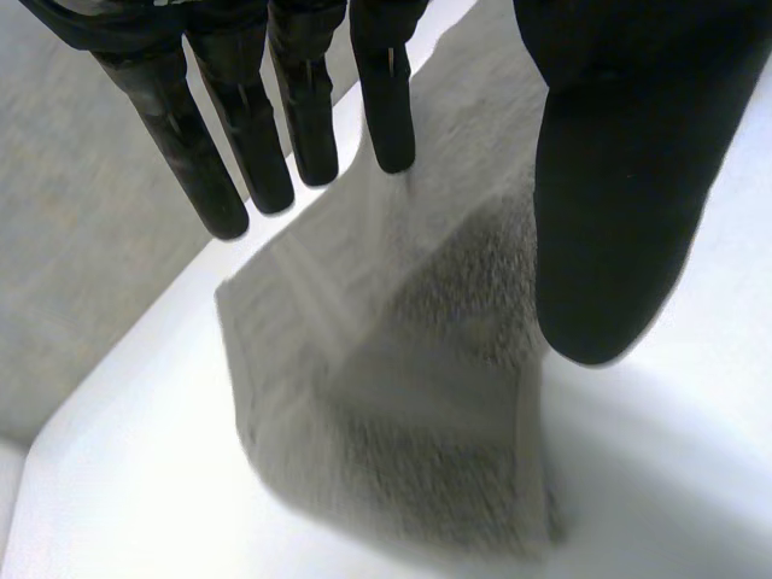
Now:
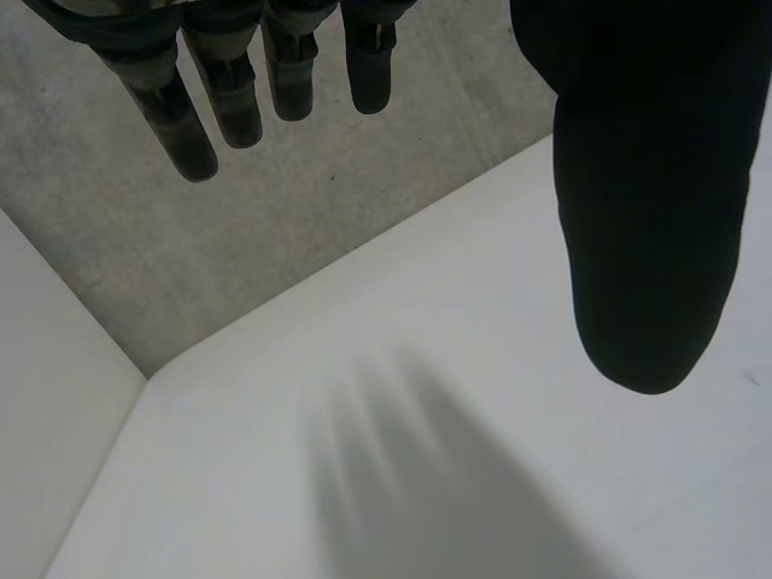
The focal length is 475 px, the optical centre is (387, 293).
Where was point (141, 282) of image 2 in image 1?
out of view
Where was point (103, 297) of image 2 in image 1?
out of view
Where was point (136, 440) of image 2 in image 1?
[33, 519]
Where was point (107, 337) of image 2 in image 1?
out of view
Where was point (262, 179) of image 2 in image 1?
[76, 204]
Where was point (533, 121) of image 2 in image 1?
[338, 70]
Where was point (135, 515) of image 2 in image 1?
out of view
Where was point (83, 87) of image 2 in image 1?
out of view
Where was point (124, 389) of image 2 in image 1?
[1, 472]
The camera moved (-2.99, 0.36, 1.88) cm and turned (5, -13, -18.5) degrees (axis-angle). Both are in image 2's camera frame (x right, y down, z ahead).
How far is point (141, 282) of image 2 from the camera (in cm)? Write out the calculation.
Same point in image 1: out of view, so can't triangulate
Depth ≈ 61.7 cm
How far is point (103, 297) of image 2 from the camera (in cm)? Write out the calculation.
Same point in image 1: out of view, so can't triangulate
Depth ≈ 61.1 cm
